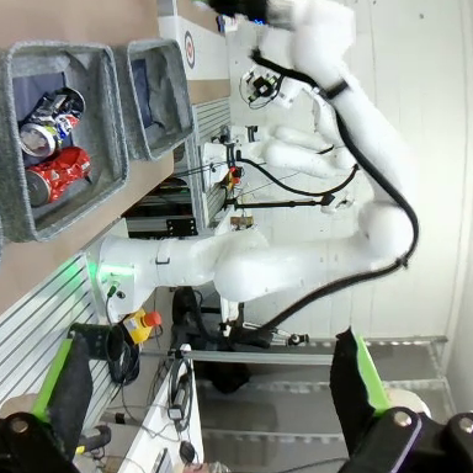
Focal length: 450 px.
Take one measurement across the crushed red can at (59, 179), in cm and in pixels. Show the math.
Physical span ≈ 4.4 cm
Edge pixels: (49, 161), (65, 190)
Apparent span = √((65 − 49)² + (190 − 161)²) = 33 px
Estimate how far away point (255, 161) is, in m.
2.244
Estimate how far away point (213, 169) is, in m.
2.195
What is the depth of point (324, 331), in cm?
423.1
